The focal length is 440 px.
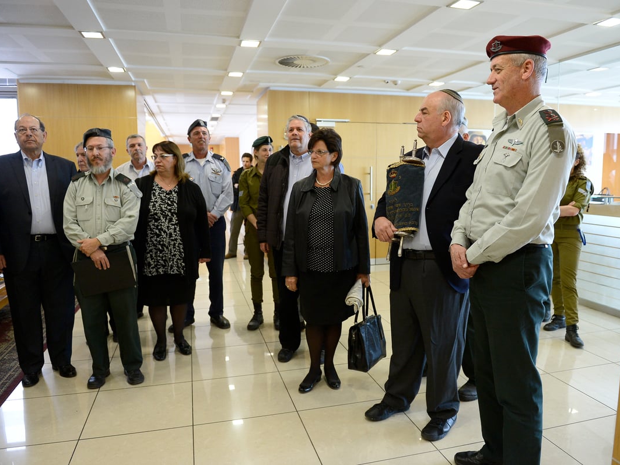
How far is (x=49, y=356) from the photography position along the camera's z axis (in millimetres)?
3473

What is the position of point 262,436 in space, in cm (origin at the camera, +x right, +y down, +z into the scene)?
(-26, 114, 248)

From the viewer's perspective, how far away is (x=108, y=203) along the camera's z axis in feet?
9.72

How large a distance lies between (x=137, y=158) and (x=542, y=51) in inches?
149

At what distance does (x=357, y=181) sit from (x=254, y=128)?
1089 cm

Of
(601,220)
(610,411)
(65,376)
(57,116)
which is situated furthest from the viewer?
(57,116)

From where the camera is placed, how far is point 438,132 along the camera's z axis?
2.26 meters

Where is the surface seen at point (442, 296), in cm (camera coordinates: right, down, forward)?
(70, 33, 230)

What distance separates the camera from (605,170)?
600 cm

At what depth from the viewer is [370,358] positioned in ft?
8.48

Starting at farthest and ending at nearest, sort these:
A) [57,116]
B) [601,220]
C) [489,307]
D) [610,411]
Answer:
1. [57,116]
2. [601,220]
3. [610,411]
4. [489,307]

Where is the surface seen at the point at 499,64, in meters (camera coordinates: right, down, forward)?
(0.76, -0.67, 1.75)

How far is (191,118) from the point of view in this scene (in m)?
12.4

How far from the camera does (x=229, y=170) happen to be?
4.51 meters

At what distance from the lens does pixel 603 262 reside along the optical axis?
4.92 m

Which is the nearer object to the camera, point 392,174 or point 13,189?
point 392,174

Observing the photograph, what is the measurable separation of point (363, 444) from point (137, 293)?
197 centimetres

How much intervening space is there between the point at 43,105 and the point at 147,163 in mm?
3802

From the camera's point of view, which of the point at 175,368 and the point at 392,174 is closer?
the point at 392,174

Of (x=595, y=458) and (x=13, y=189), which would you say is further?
(x=13, y=189)

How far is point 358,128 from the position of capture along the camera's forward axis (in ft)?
26.3

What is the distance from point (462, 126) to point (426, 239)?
1.15 meters

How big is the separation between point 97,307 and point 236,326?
5.10 ft
